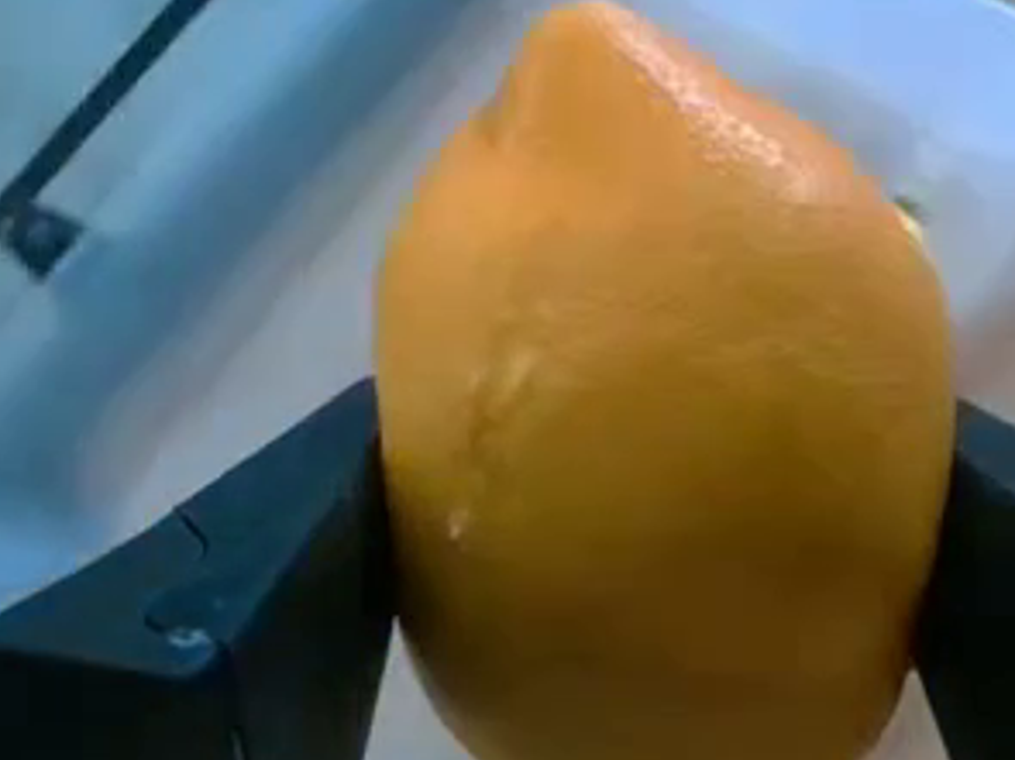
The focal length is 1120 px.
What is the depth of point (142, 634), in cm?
6.2
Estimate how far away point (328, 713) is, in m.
0.09
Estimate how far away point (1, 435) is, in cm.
32.5
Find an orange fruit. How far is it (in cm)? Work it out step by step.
Location: (665, 328)
Opposite edges: (380, 412), (951, 412)
Size in the image = 951 − 380 = 571 px
Physical size ≈ 4.4 cm
Depth = focal length × physical size ÷ size in the image = 1120 × 4.4 ÷ 571 = 8.6 cm
